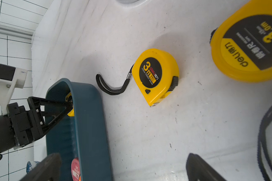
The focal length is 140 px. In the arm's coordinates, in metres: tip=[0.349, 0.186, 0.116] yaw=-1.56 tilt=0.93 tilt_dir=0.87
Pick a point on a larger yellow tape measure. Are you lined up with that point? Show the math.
Larger yellow tape measure: at (265, 41)
Where the gripper would land if it went straight down: (183, 134)
Offset right in the image ≈ 0.073 m
Offset up in the image ≈ 0.079 m
Image right, in the arm's axes = (cos(yaw), sin(yaw)) = (cos(-1.56), sin(-1.56)) = (0.011, -1.000)
Image up, in the arm's axes = (-sin(yaw), cos(yaw)) = (1.000, 0.011)
Move = offset right × image right + offset up × image up = 0.073 × (0.011, -1.000) + 0.079 × (1.000, 0.011) = (0.080, -0.072) m
New position = tip + move = (0.349, 0.186) + (0.080, -0.072) = (0.429, 0.114) m
Distance to move = √(0.080² + (-0.072)²) = 0.108 m
Lined up (within 0.02 m)? 0.108 ≥ 0.02, so no
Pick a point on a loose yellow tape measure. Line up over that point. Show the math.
Loose yellow tape measure: at (156, 75)
Where the gripper would land if it went straight down: (183, 134)
Offset right in the image ≈ -0.018 m
Offset up in the image ≈ 0.064 m
Image right, in the arm's axes = (cos(yaw), sin(yaw)) = (cos(-1.56), sin(-1.56)) = (0.011, -1.000)
Image up, in the arm's axes = (-sin(yaw), cos(yaw)) = (1.000, 0.011)
Move = offset right × image right + offset up × image up = -0.018 × (0.011, -1.000) + 0.064 × (1.000, 0.011) = (0.064, 0.019) m
New position = tip + move = (0.349, 0.186) + (0.064, 0.019) = (0.413, 0.205) m
Distance to move = √(0.064² + 0.019²) = 0.067 m
Lined up before moving (within 0.02 m)? 0.067 ≥ 0.02, so no
